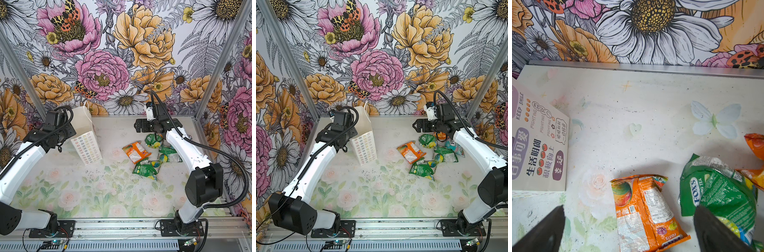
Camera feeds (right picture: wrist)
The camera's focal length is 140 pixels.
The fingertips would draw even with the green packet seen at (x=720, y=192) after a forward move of 10.0 centimetres.
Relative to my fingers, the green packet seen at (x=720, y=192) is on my right.
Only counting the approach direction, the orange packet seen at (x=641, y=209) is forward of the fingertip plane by 12.2 centimetres.
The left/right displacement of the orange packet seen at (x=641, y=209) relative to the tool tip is 2.6 centimetres to the right.
